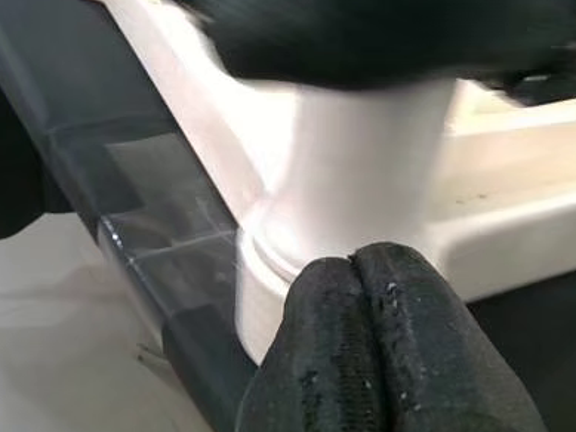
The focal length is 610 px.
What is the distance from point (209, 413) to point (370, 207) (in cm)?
7.4

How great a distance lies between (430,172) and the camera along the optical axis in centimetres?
14.3

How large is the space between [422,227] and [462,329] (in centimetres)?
8.3

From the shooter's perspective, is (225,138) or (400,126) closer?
(400,126)

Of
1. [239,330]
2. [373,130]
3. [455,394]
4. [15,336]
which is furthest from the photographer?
[15,336]

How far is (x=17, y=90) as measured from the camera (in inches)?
11.57

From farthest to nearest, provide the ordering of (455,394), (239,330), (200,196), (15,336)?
(15,336)
(200,196)
(239,330)
(455,394)

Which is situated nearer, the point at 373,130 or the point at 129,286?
the point at 373,130

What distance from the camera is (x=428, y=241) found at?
0.154 metres

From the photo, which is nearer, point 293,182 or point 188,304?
point 293,182

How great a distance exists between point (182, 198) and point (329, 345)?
17.8cm

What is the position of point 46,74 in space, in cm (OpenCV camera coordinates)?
(-11.9, -7.0, 30.3)

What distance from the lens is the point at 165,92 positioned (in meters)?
0.291

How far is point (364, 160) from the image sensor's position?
0.449 ft

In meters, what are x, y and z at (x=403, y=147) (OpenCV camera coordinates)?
(0.026, -0.016, 0.135)

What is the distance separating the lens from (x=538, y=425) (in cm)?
6.0

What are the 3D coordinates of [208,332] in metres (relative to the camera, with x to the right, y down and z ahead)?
(-0.024, 0.035, 0.185)

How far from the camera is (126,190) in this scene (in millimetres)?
237

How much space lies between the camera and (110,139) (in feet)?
0.868

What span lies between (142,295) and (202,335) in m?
0.027

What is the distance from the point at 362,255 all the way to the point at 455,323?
2.1 centimetres

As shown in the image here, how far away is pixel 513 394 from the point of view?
6.2cm

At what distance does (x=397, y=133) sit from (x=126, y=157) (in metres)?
0.153
